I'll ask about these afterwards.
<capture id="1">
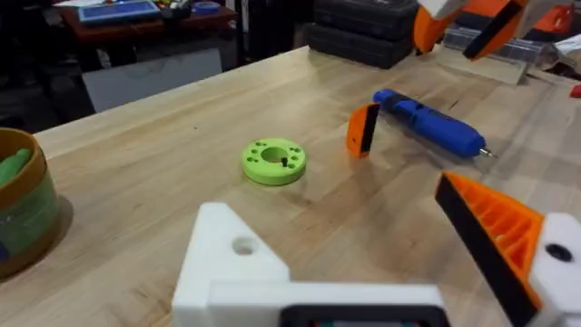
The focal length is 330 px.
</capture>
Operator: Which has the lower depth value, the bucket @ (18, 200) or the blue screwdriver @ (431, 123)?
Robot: The bucket.
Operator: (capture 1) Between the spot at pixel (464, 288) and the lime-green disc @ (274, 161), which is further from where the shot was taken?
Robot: The lime-green disc @ (274, 161).
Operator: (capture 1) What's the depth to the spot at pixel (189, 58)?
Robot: 156.8 cm.
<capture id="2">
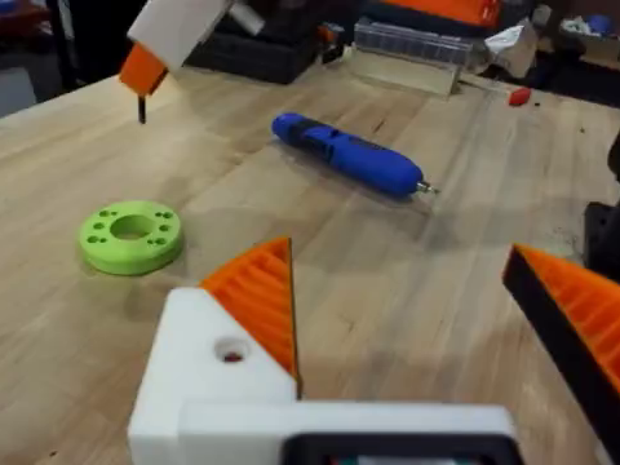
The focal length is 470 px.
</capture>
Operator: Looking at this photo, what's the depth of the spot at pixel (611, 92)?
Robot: 115.5 cm.
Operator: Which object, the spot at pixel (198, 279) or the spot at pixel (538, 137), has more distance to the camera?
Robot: The spot at pixel (538, 137).
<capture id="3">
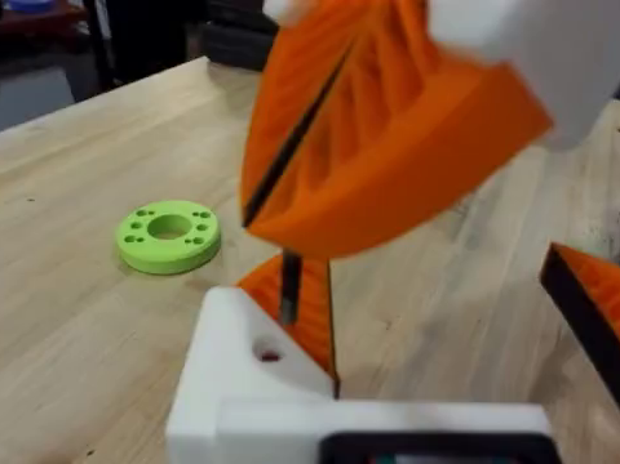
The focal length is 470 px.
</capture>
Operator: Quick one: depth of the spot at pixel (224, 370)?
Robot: 11.0 cm.
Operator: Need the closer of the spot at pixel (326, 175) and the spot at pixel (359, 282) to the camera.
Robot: The spot at pixel (326, 175).
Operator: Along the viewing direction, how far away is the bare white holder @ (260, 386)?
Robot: 10.7 cm.
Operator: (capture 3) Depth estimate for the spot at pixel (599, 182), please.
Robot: 58.0 cm.
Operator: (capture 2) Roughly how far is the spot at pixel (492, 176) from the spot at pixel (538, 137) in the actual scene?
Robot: 16.9 cm.
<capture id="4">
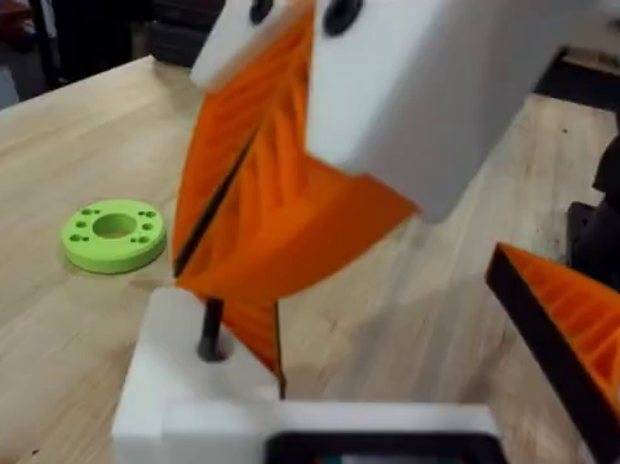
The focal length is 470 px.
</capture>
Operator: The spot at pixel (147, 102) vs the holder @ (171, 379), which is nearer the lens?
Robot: The holder @ (171, 379).
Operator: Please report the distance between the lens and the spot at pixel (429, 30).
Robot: 8.7 cm.
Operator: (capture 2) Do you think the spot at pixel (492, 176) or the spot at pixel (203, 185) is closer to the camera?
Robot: The spot at pixel (203, 185).
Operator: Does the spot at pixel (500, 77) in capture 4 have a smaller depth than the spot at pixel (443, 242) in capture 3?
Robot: Yes.
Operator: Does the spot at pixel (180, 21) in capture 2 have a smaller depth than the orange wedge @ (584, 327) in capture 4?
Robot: No.
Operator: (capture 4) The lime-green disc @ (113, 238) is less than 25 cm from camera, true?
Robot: No.
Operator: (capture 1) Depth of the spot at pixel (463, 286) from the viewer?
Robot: 33.0 cm.
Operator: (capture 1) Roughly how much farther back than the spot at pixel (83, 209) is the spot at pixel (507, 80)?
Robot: 33.9 cm.
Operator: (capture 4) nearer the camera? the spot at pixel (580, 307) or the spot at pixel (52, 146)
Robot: The spot at pixel (580, 307).
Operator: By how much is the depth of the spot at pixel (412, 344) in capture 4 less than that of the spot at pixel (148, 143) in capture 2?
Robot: 20.9 cm.
